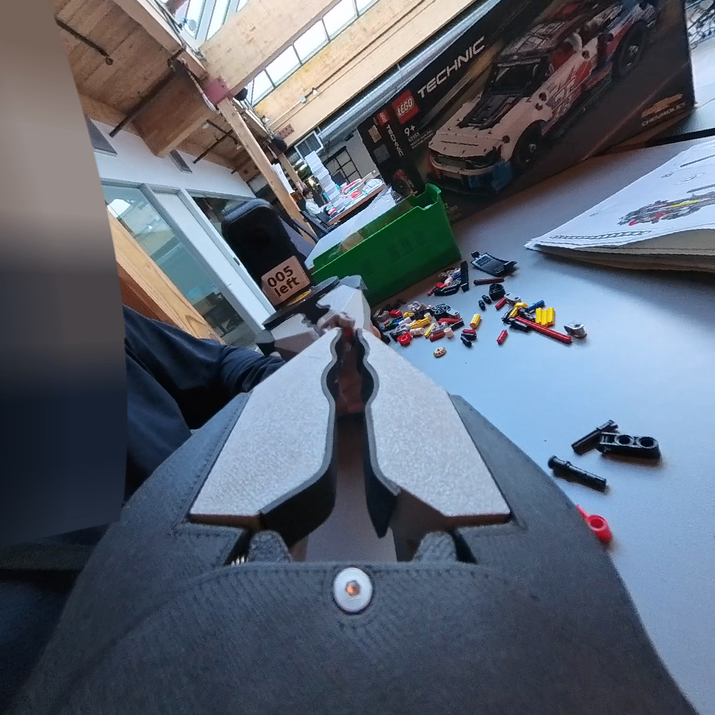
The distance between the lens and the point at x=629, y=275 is 266 mm.
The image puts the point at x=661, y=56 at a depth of 462 mm.
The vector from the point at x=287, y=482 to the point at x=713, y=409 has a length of 201 mm.
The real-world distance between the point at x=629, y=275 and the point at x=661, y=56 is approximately 440 mm.
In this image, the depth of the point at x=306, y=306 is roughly 254 mm.
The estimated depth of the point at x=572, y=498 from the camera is 159 mm.
